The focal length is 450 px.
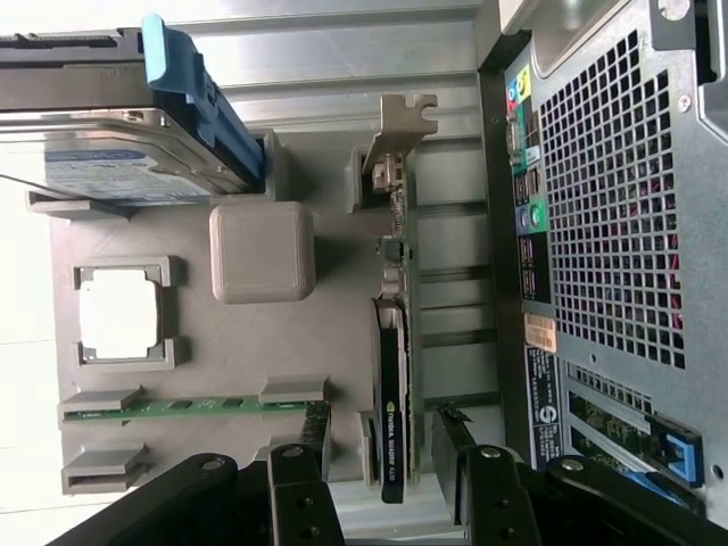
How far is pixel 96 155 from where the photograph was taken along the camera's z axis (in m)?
0.15

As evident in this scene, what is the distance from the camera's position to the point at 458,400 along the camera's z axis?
0.28 m

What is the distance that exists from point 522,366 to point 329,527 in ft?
0.70

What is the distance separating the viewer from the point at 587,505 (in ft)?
0.29

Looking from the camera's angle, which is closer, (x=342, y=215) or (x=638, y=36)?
(x=638, y=36)

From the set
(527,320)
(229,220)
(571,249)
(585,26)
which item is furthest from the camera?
(527,320)

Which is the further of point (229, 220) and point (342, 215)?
point (342, 215)

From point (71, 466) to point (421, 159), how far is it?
266 mm

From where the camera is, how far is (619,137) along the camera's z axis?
160 mm

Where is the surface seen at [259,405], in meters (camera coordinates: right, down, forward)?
(-0.058, 0.071, 0.249)

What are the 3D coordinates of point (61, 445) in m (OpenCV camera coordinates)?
(-0.181, 0.101, 0.266)

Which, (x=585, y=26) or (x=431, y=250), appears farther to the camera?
(x=431, y=250)

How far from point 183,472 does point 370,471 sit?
6.20 inches

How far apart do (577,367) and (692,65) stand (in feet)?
0.53

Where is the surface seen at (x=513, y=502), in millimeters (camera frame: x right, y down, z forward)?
(28, 41, 82)

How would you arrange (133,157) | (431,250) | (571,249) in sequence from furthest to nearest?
(431,250), (571,249), (133,157)

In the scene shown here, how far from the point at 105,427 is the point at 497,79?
1.012 ft

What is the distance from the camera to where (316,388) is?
255mm

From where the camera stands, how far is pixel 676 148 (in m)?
0.13

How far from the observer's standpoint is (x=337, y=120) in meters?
0.27

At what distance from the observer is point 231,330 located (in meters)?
0.27

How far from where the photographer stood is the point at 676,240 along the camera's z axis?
5.51 inches

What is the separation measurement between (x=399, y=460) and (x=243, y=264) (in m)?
0.12
